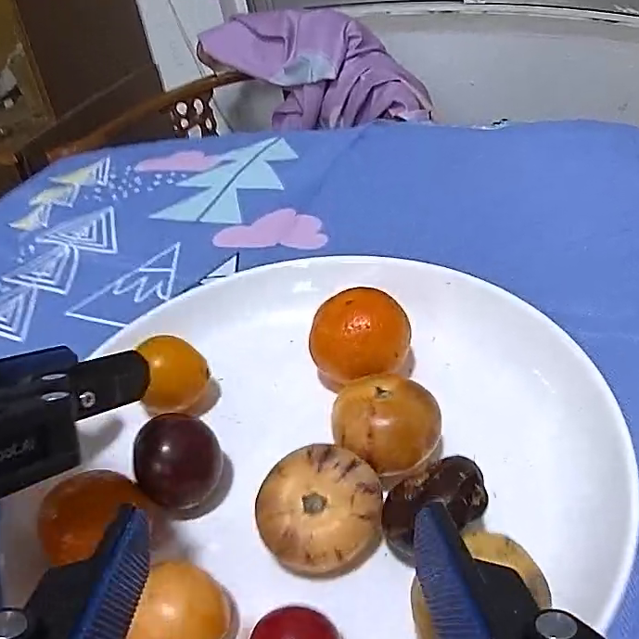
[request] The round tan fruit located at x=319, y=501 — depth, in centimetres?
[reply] 19.5
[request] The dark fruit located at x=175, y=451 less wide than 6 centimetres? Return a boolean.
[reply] true
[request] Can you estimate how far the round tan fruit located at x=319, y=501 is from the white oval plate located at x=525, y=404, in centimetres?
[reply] 10.6
